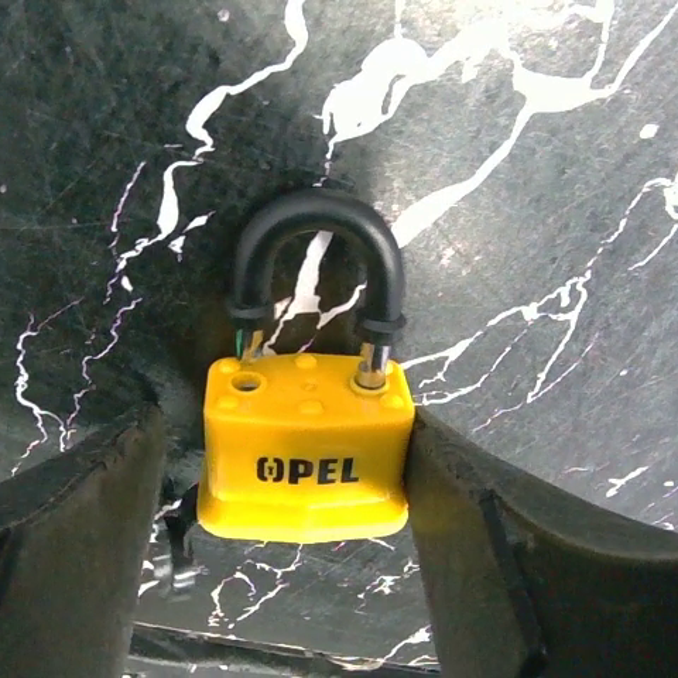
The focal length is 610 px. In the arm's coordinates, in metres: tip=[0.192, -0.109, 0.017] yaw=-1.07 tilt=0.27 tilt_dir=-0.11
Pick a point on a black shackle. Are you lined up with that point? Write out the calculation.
Black shackle: at (314, 211)
Going straight down, the gripper lands at: (278, 417)
Error right in the image ≈ 0.007 m
Error up in the image ≈ 0.054 m
Image right, in the arm's axes = (cos(yaw), sin(yaw)) = (cos(-1.07), sin(-1.07)) = (0.480, -0.877)
Image up, in the arm's axes = (-sin(yaw), cos(yaw)) = (0.877, 0.480)
Move = error right * image right + error up * image up = 0.007 * (0.480, -0.877) + 0.054 * (0.877, 0.480) = (0.051, 0.020) m
Goal = tip + move = (0.192, -0.109) + (0.051, 0.020) = (0.243, -0.089) m
Distance to move = sqrt(0.051^2 + 0.020^2) = 0.055 m
Lined up (within 0.02 m)? 0.055 >= 0.02, so no
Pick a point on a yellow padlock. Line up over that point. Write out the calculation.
Yellow padlock: at (310, 413)
Going straight down, the gripper lands at: (278, 417)
Error right in the image ≈ 0.004 m
Error up in the image ≈ 0.018 m
Image right, in the arm's axes = (cos(yaw), sin(yaw)) = (cos(-1.07), sin(-1.07)) = (0.480, -0.877)
Image up, in the arm's axes = (-sin(yaw), cos(yaw)) = (0.877, 0.480)
Move = error right * image right + error up * image up = 0.004 * (0.480, -0.877) + 0.018 * (0.877, 0.480) = (0.018, 0.005) m
Goal = tip + move = (0.192, -0.109) + (0.018, 0.005) = (0.210, -0.104) m
Distance to move = sqrt(0.018^2 + 0.005^2) = 0.019 m
Lined up before the move (within 0.02 m)? 0.019 < 0.02, so yes
